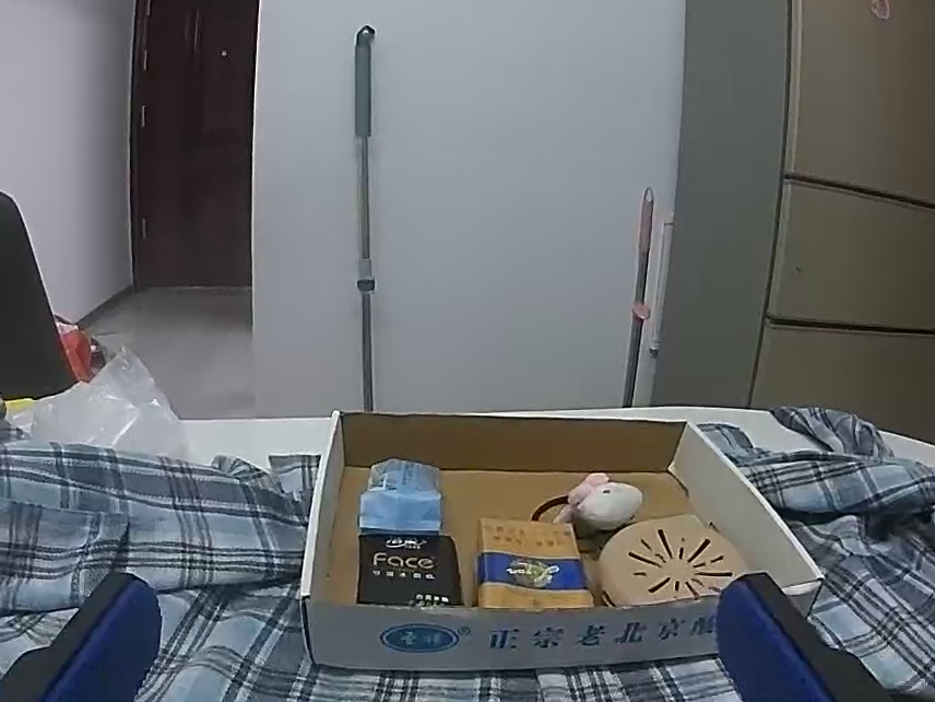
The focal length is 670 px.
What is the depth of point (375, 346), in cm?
151.0
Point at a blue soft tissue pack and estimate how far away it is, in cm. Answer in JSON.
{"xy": [400, 501], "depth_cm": 33.1}
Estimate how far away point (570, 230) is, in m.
1.470
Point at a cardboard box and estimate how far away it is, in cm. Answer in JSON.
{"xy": [497, 466], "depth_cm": 44.0}
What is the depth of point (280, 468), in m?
0.431
